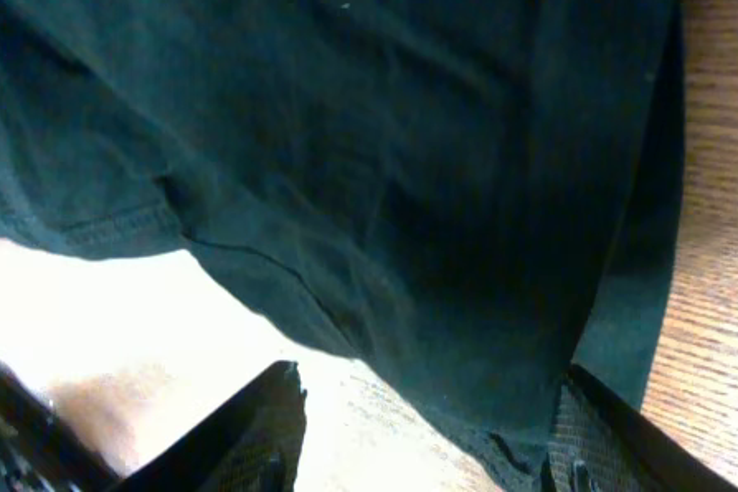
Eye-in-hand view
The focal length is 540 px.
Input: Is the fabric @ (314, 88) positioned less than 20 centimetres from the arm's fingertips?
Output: Yes
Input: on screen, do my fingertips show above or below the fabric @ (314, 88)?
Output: Below
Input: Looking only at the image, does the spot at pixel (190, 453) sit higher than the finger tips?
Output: No
